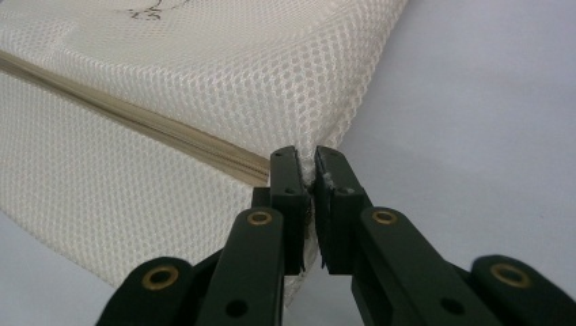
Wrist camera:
Q1. Please tell me whether the point at <211, 224> or the point at <549, 56> is farther from the camera.
A1. the point at <549, 56>

Q2. From where this photo was taken, how far away is the point at <435, 166>? No need to be exact.
A2. 16 cm

Q3. I want to know how far the point at <256, 76> is from the camera. No need to be exact.
A3. 12 cm

